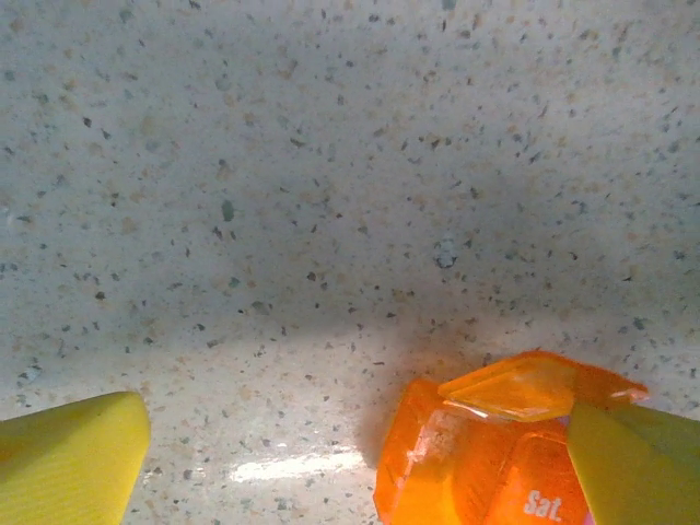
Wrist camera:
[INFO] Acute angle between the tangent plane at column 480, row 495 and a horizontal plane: 51°
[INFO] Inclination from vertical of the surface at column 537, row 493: 86°
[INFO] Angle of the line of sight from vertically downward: 11°
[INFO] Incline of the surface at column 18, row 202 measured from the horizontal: 0°
